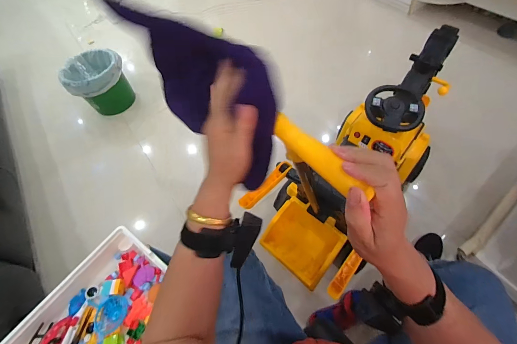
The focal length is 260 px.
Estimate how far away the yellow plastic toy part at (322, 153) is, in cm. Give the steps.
Opposite edges: (275, 122), (370, 200)
Real size ≈ 13.3 cm
Apparent size = sqrt((370 - 275)^2 + (200 - 122)^2) = 123 px
Depth = focal length * real size / apparent size = 260 * 13.3 / 123 = 28.1 cm
